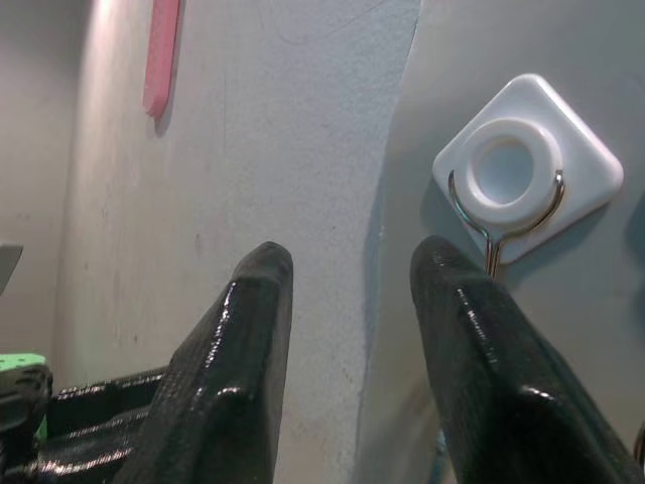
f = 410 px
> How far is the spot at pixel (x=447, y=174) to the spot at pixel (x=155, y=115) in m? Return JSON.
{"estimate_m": 0.485}
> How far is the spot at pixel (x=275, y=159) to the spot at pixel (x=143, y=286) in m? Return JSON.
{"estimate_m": 0.389}
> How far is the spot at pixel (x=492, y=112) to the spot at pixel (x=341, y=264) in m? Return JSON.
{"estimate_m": 0.098}
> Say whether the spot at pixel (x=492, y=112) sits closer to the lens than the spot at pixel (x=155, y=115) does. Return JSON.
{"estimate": true}
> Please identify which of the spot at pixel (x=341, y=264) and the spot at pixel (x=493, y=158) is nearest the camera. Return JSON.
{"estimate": "spot at pixel (x=493, y=158)"}
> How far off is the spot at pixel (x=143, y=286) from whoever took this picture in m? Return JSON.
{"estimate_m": 0.565}
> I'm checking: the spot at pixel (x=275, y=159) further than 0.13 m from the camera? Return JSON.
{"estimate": true}
